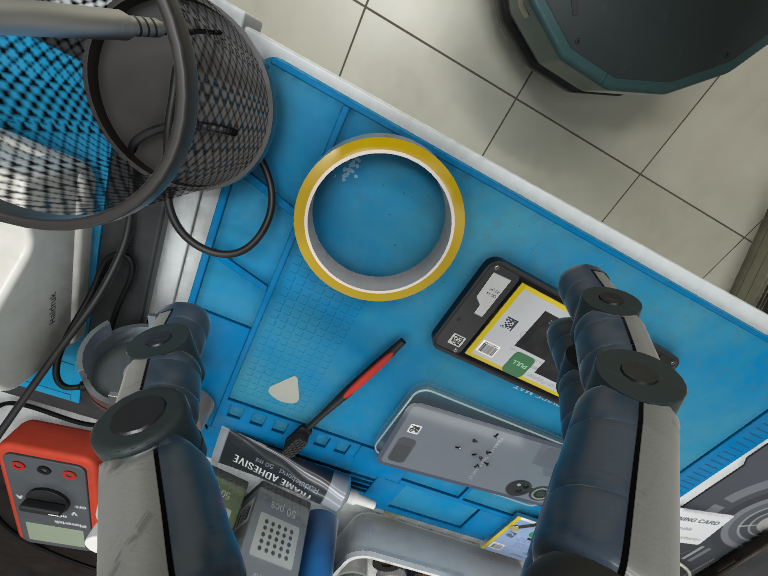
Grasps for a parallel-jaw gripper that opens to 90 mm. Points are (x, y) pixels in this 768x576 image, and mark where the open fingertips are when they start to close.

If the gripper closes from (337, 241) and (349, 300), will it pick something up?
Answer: No

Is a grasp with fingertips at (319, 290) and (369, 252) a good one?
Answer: Yes

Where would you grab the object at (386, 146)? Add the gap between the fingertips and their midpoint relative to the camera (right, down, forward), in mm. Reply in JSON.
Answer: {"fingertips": [[423, 221], [479, 223]], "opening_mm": 32, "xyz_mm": [38, -37, 204]}

